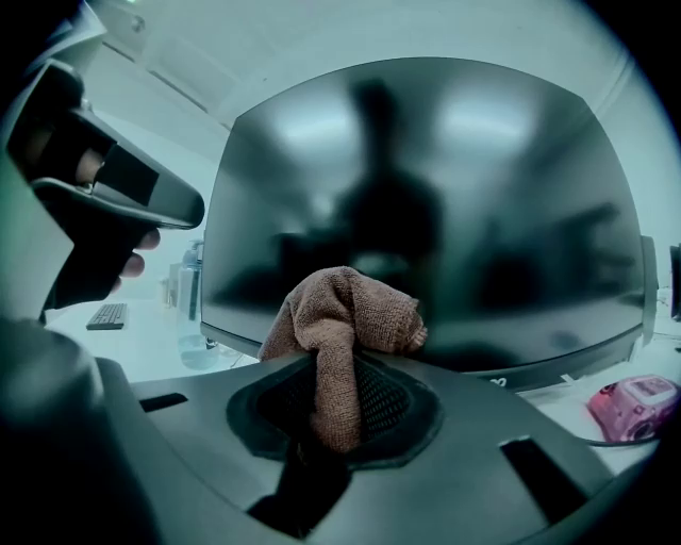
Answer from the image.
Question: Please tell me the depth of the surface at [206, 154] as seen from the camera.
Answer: 156.3cm

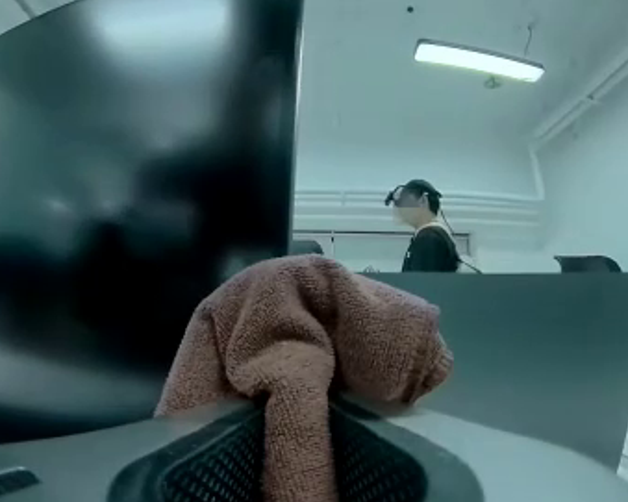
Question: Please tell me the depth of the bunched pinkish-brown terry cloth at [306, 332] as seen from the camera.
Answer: 9.5cm

